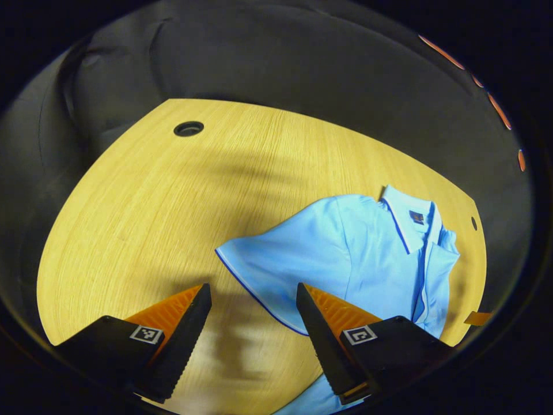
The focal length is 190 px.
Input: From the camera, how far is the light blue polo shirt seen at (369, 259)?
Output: 206 millimetres
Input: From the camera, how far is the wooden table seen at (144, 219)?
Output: 182 millimetres
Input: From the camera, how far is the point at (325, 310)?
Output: 102 millimetres
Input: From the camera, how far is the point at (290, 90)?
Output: 291 millimetres
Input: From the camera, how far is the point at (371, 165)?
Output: 322 millimetres
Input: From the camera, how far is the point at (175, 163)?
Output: 236 millimetres
